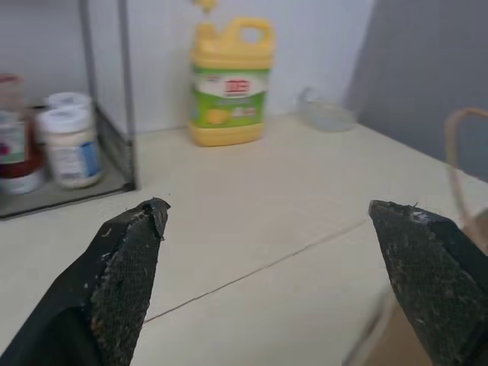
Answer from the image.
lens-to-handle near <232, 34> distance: 0.51 metres
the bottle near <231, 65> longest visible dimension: 0.22 metres
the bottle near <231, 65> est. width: 0.14 metres
